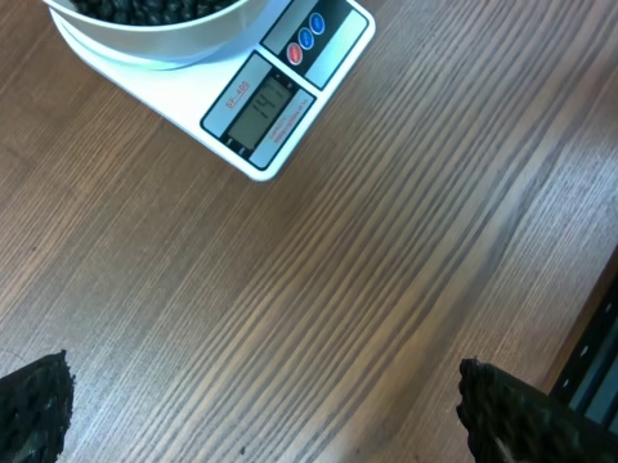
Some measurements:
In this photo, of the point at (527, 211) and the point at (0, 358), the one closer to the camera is the point at (0, 358).
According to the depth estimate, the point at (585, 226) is 13.2 inches from the camera.
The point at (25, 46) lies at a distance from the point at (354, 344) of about 12.5 inches.
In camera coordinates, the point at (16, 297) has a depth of 10.5 inches.
